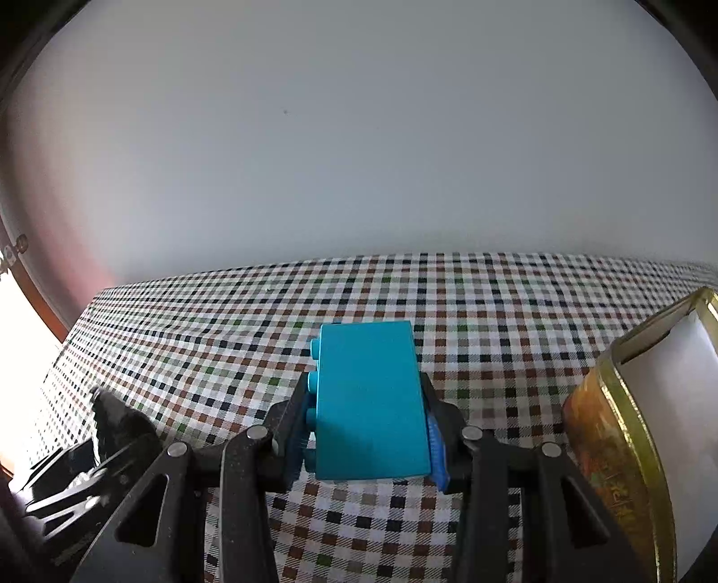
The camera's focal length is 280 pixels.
What's the depth to pixel column 409, row 265? (in cm) Reply in plain English.
That's 35.1 centimeters.
What is the depth value of pixel column 137, row 350? (in cm) Reply in plain English.
Depth: 32.0 centimeters.
Between pixel column 258, row 194 and pixel column 196, row 198, what's the distance? (in cm) Reply in plain English.
Roughly 11.1 centimeters.
Along the viewing direction, how far away is pixel column 258, row 194? (in cm) Reply in plain English.
Its depth is about 34.1 centimeters.
Depth of pixel column 196, row 198 from the viewer? (in cm) Reply in plain English.
Approximately 34.6 centimeters.
Could you estimate how far pixel column 254, row 361 is from the camera? (in cm) Reply in plain English.
Roughly 28.0 centimeters.
distance from pixel column 580, row 218 to pixel column 137, row 350? (in cm) Reply in plain English.
Looks like 68.9 centimeters.
How far off is pixel column 254, row 361 from pixel column 409, row 265? (in cm) Reply in plain English.
They're about 22.1 centimeters apart.
